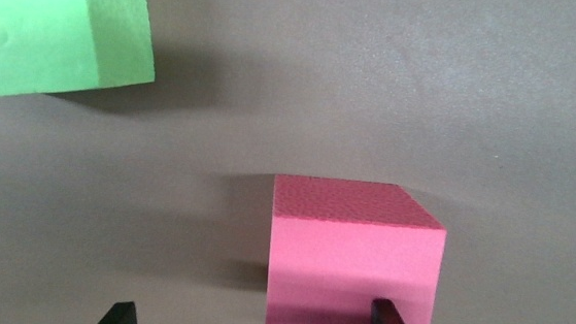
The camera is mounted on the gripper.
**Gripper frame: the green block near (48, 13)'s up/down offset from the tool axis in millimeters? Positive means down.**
-107

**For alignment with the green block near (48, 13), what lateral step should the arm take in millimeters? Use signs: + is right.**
-57

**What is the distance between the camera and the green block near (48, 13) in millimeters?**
115

